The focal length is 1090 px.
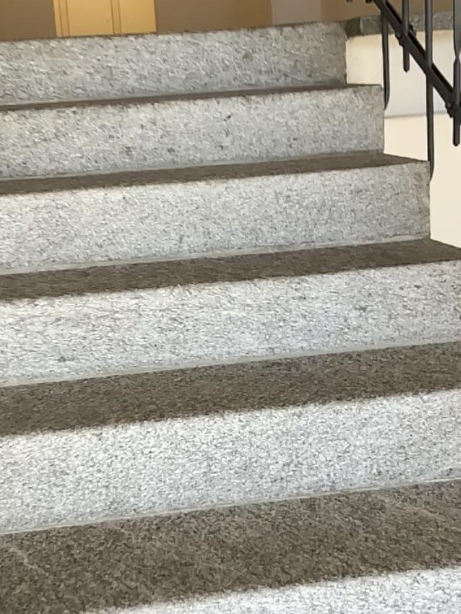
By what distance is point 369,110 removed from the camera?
253 cm

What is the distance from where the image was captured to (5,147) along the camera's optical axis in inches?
95.3

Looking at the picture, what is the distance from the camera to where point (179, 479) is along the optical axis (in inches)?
66.4

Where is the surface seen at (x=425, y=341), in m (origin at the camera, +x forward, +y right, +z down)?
(2.00, 0.36, 0.06)

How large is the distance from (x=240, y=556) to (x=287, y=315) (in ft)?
1.91

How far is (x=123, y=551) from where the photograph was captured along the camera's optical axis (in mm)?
1573

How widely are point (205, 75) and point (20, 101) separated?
0.45 m

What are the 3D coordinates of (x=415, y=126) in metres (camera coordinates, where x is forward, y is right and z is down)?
(2.65, 0.45, -0.44)

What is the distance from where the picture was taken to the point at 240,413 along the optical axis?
1.71 metres

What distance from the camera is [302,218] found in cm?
226

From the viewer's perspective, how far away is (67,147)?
243 centimetres

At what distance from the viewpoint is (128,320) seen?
6.38 ft

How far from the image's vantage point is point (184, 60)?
107 inches

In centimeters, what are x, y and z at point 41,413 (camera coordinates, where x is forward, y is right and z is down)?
(173, -30, 17)
